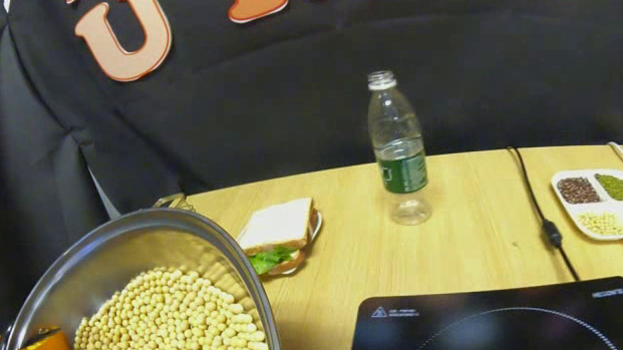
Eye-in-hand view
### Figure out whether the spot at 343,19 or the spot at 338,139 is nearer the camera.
the spot at 343,19

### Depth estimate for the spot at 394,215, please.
42.7 centimeters

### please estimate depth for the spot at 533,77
46.4 centimeters

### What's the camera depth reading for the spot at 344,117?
61.5 centimeters

